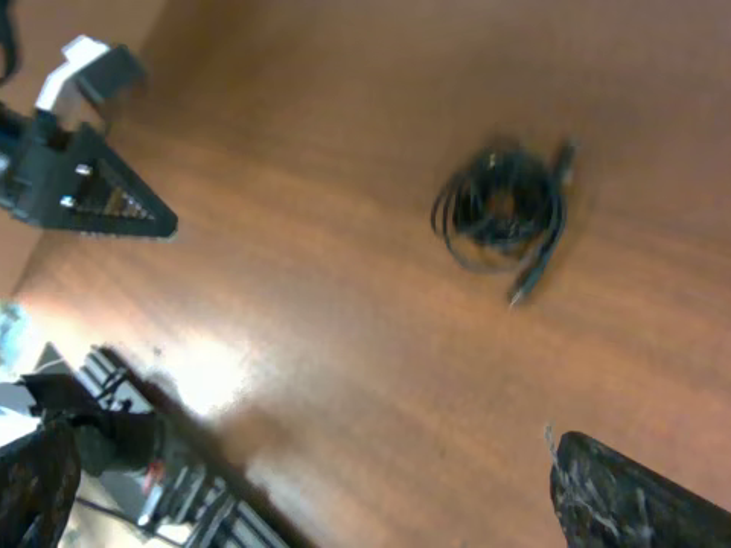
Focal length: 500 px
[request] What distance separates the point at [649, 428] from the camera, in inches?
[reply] It's about 13.4 inches away.
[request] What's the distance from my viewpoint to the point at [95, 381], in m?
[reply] 0.614 meters from the camera.
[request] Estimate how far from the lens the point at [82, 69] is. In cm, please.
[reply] Roughly 29.9 centimeters from the viewpoint.
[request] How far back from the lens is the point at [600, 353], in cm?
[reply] Around 36.9 centimeters.
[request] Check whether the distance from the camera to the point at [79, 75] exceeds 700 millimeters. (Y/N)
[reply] N
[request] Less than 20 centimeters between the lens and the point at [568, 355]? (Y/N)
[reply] N
